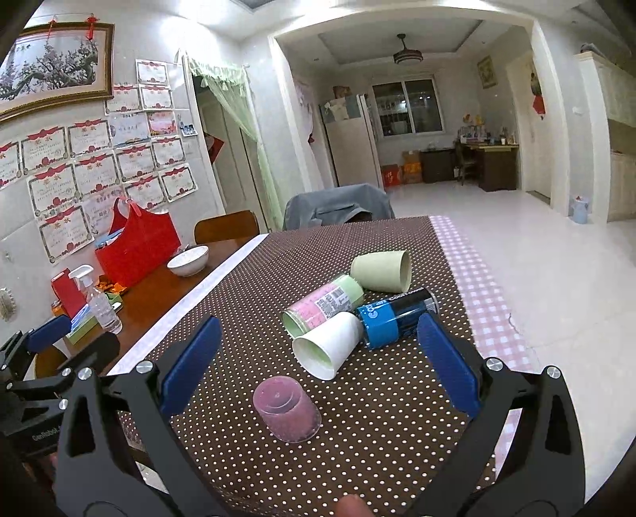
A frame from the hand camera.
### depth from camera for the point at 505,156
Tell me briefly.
Roughly 2.85 metres.

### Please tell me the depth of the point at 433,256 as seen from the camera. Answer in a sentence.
It's 0.54 metres away.

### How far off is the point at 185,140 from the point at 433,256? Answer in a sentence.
That's roughly 1.67 metres.

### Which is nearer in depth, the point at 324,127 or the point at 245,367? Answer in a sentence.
I'd say the point at 245,367.

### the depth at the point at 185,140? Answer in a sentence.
The point at 185,140 sits about 1.42 metres away.

